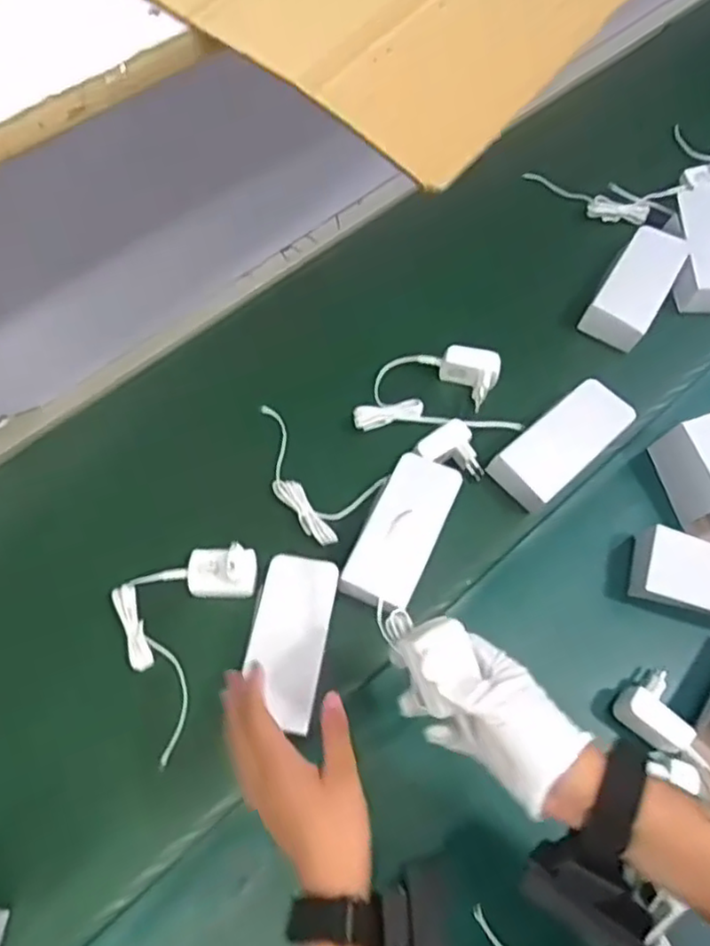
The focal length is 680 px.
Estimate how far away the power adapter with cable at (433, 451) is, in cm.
67.8
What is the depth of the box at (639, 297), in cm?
76.5
